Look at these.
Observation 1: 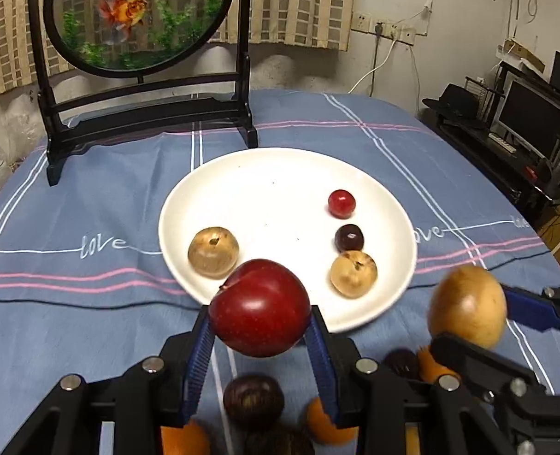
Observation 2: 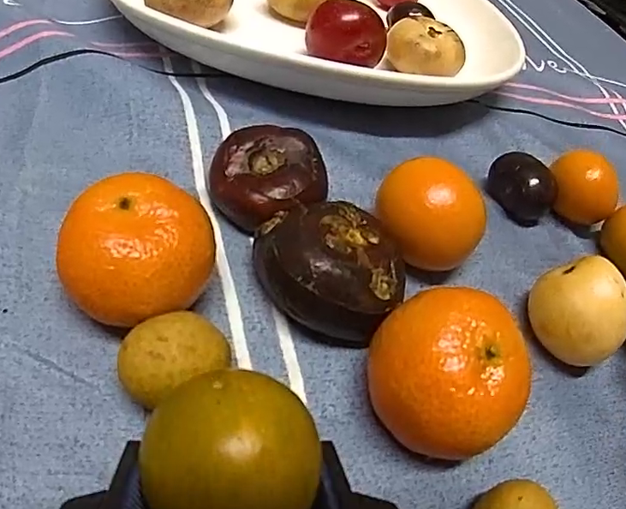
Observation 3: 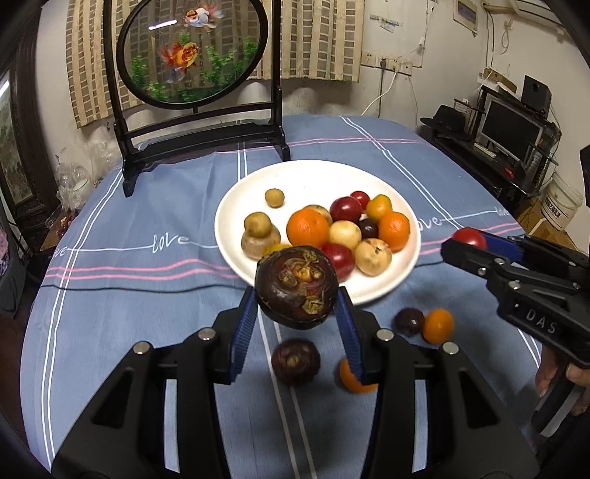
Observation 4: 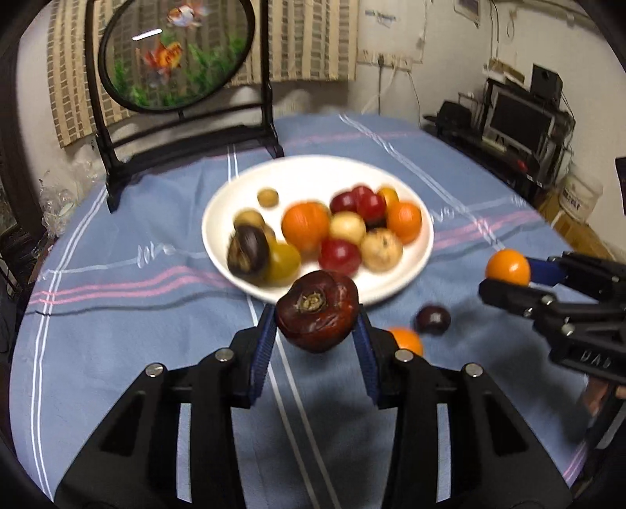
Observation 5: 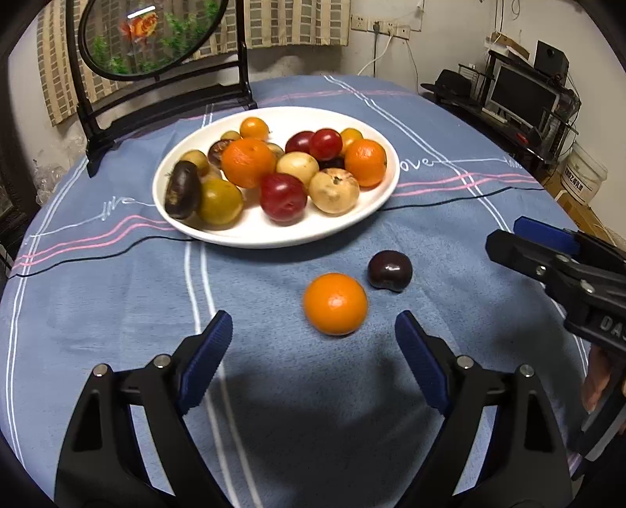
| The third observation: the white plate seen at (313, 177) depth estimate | 36.1 cm |
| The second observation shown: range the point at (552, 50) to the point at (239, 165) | 33.3 cm |
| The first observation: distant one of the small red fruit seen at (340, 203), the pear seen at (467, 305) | the small red fruit |
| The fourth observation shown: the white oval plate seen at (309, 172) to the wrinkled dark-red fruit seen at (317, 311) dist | 27.9 cm |
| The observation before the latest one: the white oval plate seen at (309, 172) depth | 34.7 cm |
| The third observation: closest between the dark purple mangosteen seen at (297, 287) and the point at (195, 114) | the dark purple mangosteen seen at (297, 287) |
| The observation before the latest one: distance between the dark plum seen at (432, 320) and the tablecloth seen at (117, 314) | 30.3 cm |
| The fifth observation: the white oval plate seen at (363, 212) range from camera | 16.8 cm |
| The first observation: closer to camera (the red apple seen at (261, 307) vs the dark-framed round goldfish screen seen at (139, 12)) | the red apple |
